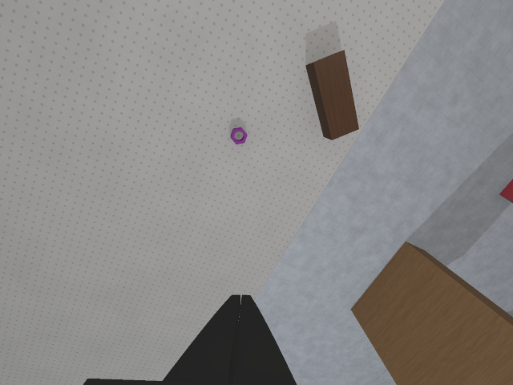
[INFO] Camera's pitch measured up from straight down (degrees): 24
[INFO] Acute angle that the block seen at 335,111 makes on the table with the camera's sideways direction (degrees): 69
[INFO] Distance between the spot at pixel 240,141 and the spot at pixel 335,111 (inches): 4.9
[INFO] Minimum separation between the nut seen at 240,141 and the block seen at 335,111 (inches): 3.9
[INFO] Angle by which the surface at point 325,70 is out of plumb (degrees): 90
